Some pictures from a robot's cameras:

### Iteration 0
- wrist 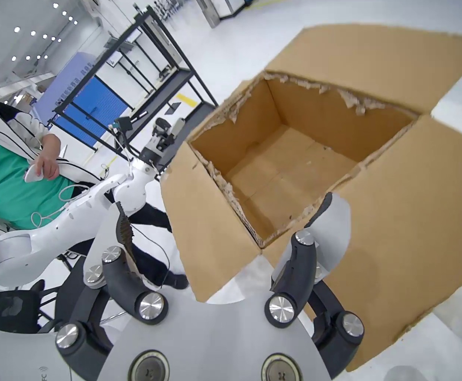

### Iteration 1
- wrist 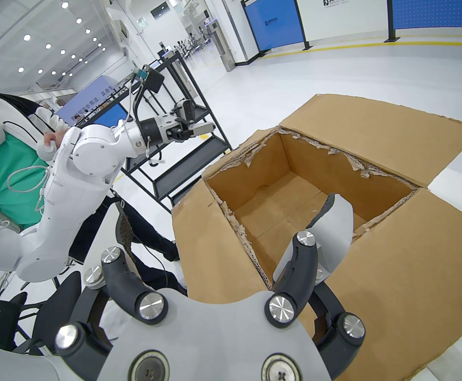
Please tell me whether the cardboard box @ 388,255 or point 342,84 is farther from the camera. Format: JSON {"result": "point 342,84"}
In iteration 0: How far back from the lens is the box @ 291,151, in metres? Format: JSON {"result_m": 0.435}
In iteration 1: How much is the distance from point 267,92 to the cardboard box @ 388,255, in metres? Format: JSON {"result_m": 2.929}
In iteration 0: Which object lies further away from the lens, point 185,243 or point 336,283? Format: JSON {"result": "point 185,243"}
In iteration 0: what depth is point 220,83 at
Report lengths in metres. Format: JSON {"result_m": 2.410}
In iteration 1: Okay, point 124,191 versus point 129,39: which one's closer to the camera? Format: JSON {"result": "point 124,191"}
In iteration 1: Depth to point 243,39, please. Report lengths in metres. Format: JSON {"result_m": 3.947}
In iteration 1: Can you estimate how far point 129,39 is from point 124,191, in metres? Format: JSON {"result_m": 4.451}
